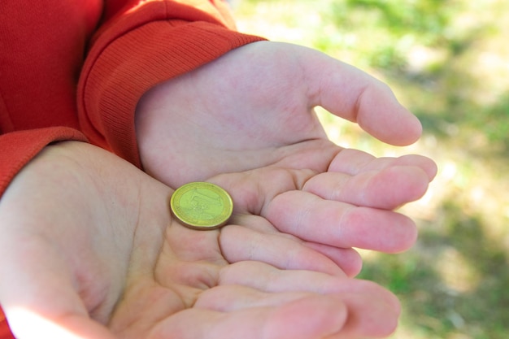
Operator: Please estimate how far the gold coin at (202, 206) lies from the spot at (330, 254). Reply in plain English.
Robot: It comes to 5.1 cm.
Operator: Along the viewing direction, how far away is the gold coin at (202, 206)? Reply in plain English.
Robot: I'd estimate 32.0 cm.
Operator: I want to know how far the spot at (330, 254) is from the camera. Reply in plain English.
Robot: 30.3 cm, roughly.
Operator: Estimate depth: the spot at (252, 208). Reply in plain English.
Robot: It's about 33.0 cm away.
